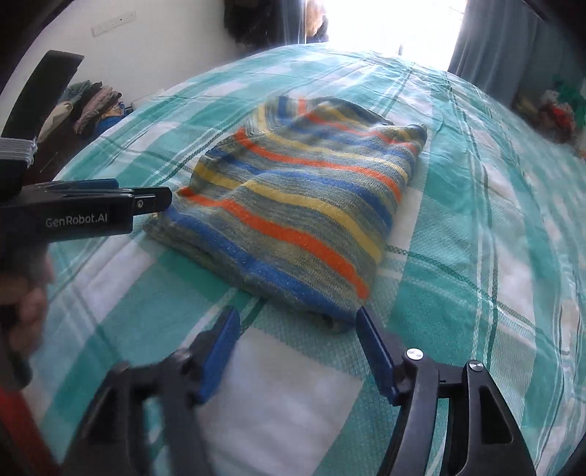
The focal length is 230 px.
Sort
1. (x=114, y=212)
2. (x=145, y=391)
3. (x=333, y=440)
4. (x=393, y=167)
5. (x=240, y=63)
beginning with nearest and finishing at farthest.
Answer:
(x=145, y=391)
(x=333, y=440)
(x=114, y=212)
(x=393, y=167)
(x=240, y=63)

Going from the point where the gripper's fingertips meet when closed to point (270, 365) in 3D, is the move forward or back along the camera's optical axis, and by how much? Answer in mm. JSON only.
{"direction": "back", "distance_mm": 29}

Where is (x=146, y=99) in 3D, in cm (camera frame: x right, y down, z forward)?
(-107.3, -108.7, 107.5)

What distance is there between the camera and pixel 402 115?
0.26 m

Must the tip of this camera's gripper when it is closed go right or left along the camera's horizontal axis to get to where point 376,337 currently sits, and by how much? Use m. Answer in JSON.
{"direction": "right", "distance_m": 0.032}

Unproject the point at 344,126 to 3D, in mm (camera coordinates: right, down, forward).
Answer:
(54, -138, 219)

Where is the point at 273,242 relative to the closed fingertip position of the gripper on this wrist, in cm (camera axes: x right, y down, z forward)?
(-1.4, -4.1, 0.3)

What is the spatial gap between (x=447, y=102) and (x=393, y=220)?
0.50 meters

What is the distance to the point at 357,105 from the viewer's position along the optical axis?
23.0 centimetres

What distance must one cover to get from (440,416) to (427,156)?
24.4cm

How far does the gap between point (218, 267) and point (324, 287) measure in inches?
2.59

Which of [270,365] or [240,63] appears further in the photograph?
[240,63]

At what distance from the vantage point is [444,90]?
43.9 centimetres

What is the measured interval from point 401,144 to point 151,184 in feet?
0.83

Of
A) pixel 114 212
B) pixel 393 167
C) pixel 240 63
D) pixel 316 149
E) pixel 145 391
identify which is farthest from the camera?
pixel 240 63

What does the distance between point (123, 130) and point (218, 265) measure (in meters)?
0.37

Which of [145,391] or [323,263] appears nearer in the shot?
[145,391]

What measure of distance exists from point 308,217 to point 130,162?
24.6 centimetres

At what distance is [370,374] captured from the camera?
3.83 inches

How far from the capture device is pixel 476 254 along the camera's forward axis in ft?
0.45

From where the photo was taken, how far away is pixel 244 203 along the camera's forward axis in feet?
0.49

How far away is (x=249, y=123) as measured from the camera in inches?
8.23

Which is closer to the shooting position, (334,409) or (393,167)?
(334,409)

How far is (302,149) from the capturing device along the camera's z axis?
0.20 meters

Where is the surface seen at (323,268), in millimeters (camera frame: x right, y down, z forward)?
(15, 10, 123)

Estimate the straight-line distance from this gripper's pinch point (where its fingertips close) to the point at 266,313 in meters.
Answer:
0.02

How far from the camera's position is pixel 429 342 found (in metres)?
0.11
